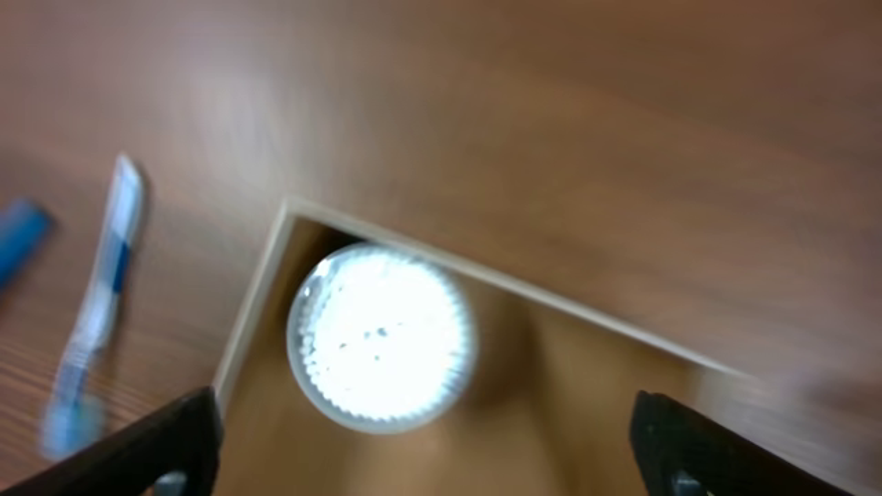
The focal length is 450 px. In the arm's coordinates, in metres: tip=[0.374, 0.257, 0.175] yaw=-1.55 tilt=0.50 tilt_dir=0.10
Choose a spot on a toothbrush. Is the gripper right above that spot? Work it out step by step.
Toothbrush: at (72, 425)
Where the gripper would land: (447, 343)
Gap right in the image ≈ -0.229 m
Gap up in the image ≈ -0.063 m
Image right, in the arm's axes = (cos(yaw), sin(yaw)) = (cos(-1.55), sin(-1.55)) = (0.021, -1.000)
Image up, in the arm's axes = (-sin(yaw), cos(yaw)) = (1.000, 0.021)
Move = gap right × image right + gap up × image up = -0.229 × (0.021, -1.000) + (-0.063) × (1.000, 0.021) = (-0.068, 0.228) m
Goal = tip + move = (0.374, 0.257) + (-0.068, 0.228) = (0.306, 0.485) m
Distance to move = √((-0.068)² + 0.228²) = 0.238 m
Lined up (within 0.02 m)? 0.238 ≥ 0.02, so no
